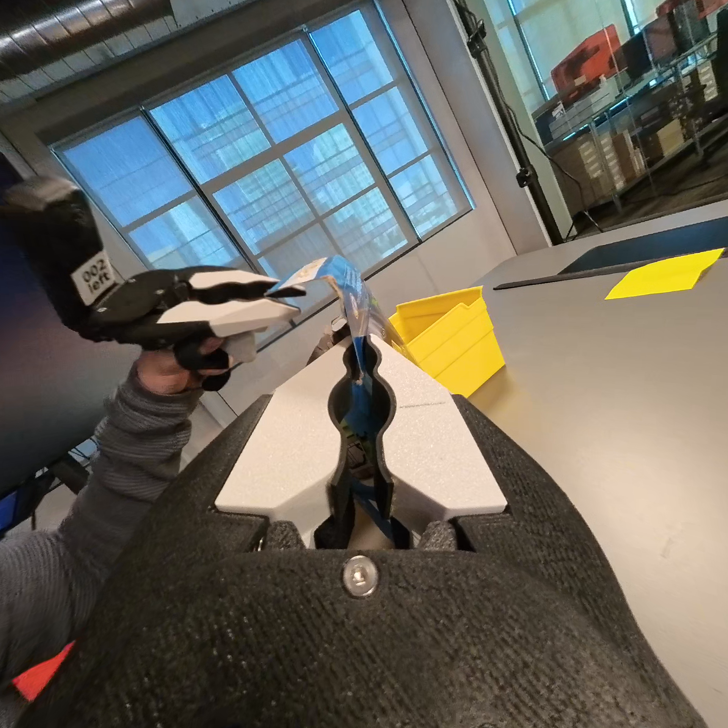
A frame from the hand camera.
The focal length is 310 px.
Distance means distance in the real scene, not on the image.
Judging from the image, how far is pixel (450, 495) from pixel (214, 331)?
~209 mm
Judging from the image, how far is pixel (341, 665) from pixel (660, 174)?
~4721 mm
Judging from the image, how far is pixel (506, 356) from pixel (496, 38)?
~3699 mm
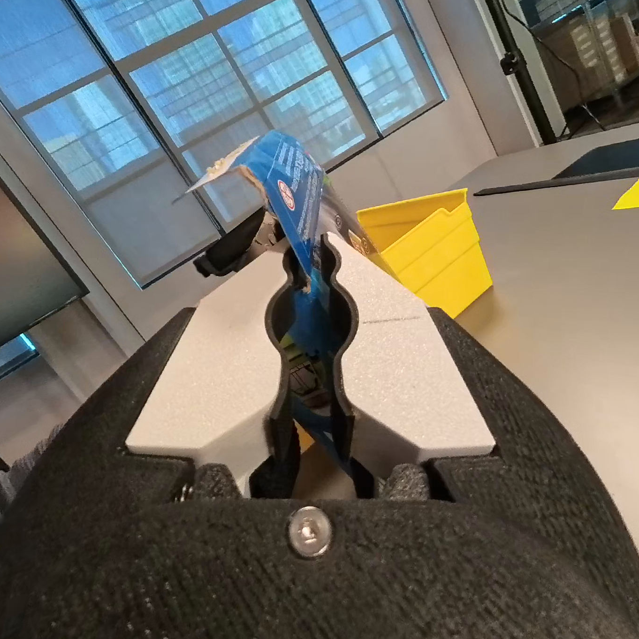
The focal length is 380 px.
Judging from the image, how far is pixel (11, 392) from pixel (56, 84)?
~2041 mm
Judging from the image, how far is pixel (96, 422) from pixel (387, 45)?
~3718 mm
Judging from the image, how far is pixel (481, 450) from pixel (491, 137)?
~3865 mm
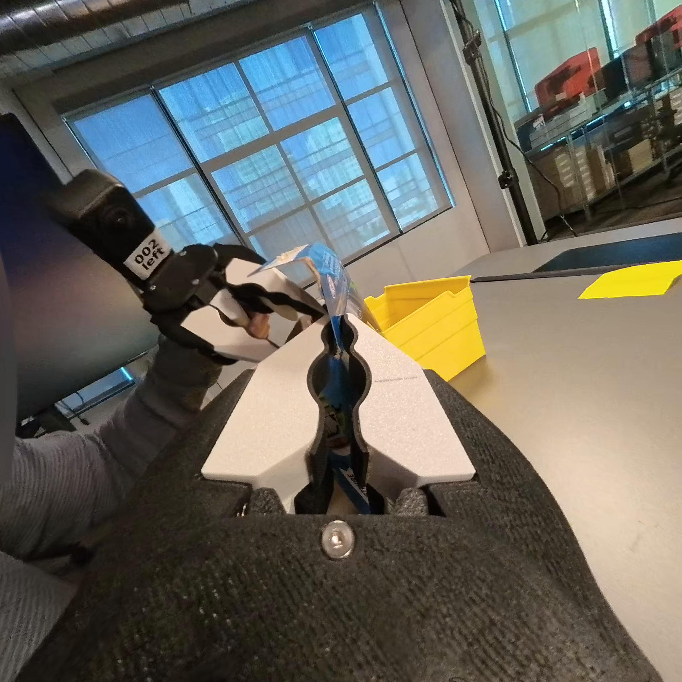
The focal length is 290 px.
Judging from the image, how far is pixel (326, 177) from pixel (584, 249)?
~2880 mm
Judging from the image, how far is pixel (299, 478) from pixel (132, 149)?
~3356 mm
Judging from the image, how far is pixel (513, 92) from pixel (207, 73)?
~3301 mm
